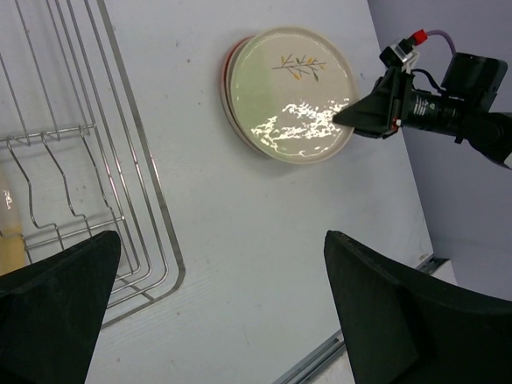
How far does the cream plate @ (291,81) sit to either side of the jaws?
0.091 meters to the right.
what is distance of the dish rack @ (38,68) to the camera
Roughly 0.371 meters.
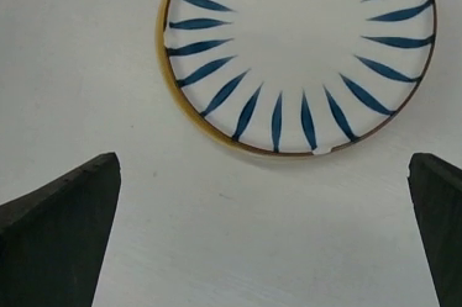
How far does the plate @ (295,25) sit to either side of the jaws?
0.025 meters to the right.
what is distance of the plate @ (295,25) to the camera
Roughly 0.376 meters.
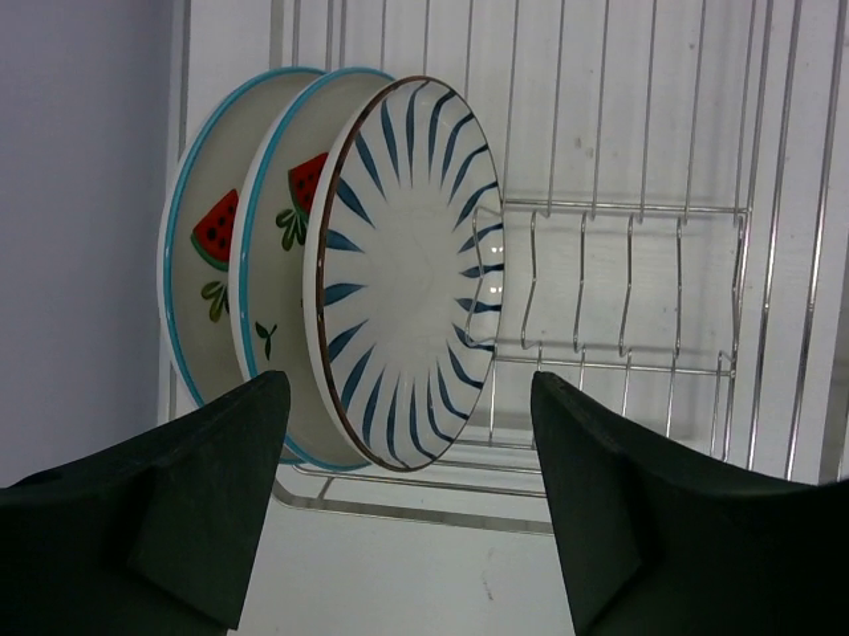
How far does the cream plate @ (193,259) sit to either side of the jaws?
0.089 meters to the left.
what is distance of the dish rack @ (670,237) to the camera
Roughly 0.363 meters.
